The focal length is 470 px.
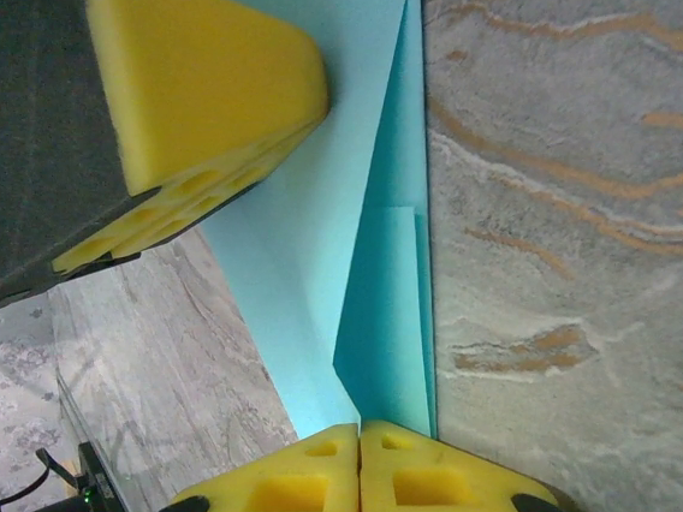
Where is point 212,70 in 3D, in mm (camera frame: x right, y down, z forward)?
(-20, -29, 75)

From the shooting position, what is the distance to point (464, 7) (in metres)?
0.07

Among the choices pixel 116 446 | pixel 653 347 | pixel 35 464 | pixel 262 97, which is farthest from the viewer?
pixel 35 464

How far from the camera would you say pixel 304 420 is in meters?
0.12

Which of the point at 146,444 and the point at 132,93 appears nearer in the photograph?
the point at 132,93

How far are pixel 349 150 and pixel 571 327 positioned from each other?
0.05 metres

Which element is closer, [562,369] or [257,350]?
[562,369]

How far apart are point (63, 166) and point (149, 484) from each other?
264mm

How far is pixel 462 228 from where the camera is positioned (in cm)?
7.5

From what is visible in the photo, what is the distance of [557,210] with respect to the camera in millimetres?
62

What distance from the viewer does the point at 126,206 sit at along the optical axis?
0.07 meters

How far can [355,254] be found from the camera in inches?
3.66

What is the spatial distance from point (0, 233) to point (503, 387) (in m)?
0.08

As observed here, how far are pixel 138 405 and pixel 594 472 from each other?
0.27 meters

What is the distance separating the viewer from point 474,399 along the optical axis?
0.252 feet

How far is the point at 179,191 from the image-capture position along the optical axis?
0.08 m

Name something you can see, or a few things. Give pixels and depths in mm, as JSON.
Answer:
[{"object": "paper", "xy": [319, 244], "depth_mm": 102}]

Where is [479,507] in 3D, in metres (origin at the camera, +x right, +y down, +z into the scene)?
(0.018, 0.033, 0.060)
